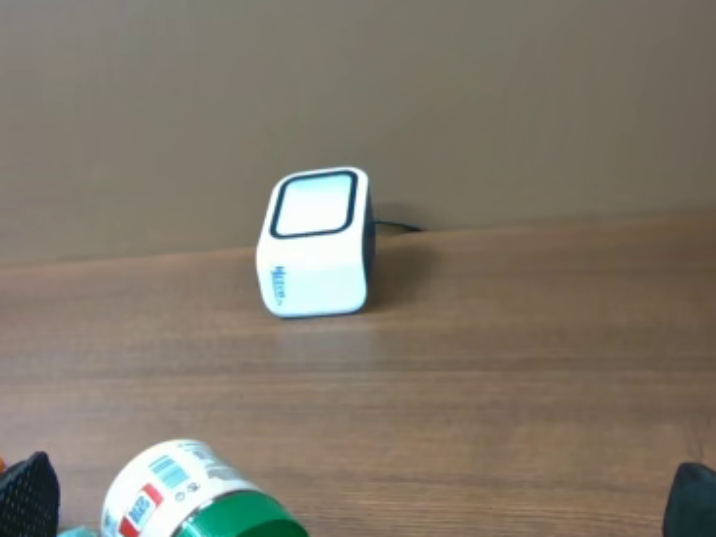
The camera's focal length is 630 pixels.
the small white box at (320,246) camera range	501 millimeters
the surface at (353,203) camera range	529 millimeters
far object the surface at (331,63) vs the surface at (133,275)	the surface at (133,275)
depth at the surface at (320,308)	515 millimeters
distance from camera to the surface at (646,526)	289 millimeters
